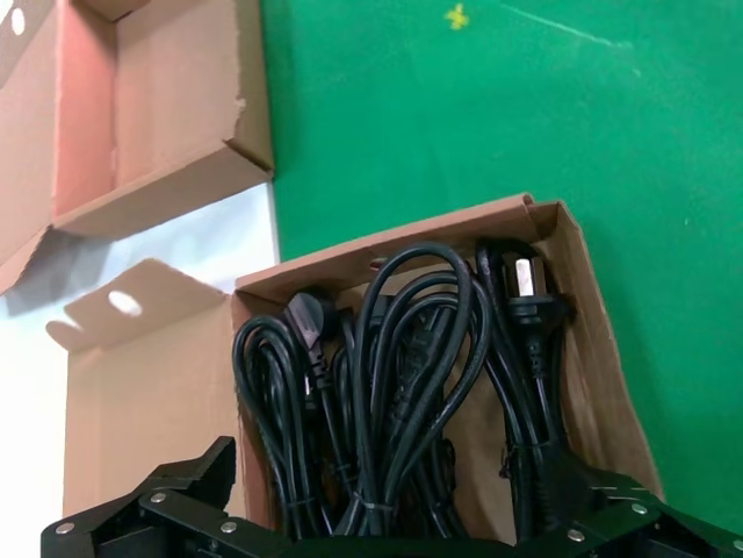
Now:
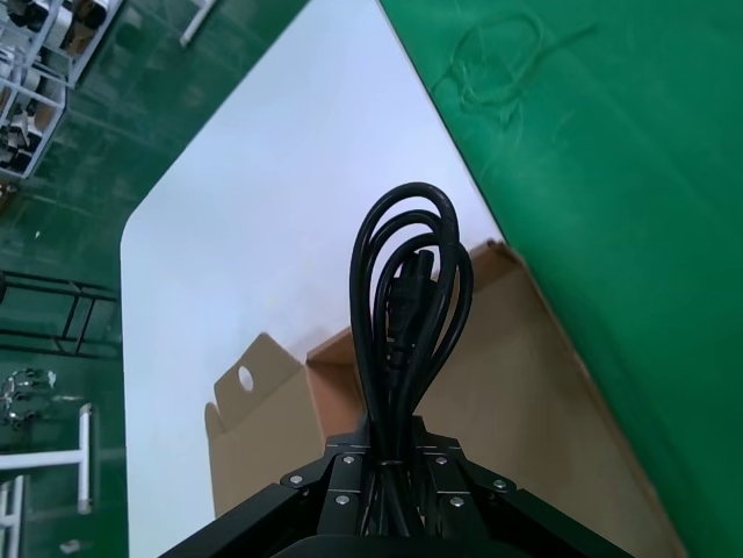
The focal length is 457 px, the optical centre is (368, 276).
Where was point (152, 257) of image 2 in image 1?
out of view
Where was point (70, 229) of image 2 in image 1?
out of view
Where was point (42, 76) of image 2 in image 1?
out of view
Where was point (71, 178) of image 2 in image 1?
out of view
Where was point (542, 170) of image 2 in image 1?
out of view
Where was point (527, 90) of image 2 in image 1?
out of view
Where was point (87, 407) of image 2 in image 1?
out of view
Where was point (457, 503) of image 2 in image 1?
on the gripper
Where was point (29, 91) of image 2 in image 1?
out of view
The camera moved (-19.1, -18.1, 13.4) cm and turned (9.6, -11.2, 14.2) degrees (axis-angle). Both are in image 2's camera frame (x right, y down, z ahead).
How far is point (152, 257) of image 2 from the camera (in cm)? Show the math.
Same point in image 1: out of view, so can't triangulate
Estimated depth: about 60.6 cm
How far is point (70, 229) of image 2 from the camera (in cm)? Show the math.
Same point in image 1: out of view, so can't triangulate
Estimated depth: about 296.2 cm
